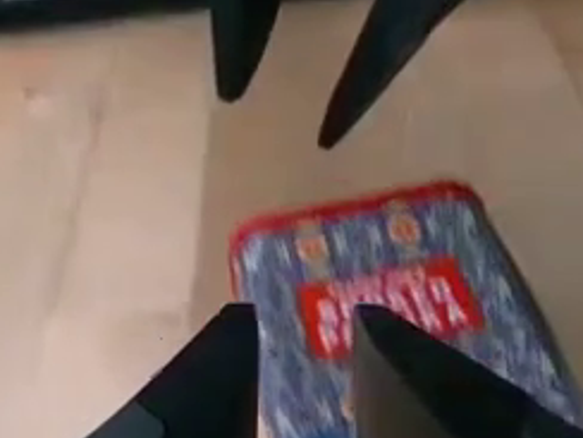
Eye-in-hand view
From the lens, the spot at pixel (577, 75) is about 0.32 m away.
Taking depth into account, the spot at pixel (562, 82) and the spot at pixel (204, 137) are 0.14 m apart.
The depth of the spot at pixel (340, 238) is 0.20 m.
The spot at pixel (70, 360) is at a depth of 0.23 m.
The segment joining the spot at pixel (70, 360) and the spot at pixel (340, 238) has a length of 0.09 m.
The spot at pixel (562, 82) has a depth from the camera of 0.32 m.
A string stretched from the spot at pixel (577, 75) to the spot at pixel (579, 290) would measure 0.12 m.
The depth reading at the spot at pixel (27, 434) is 0.21 m.
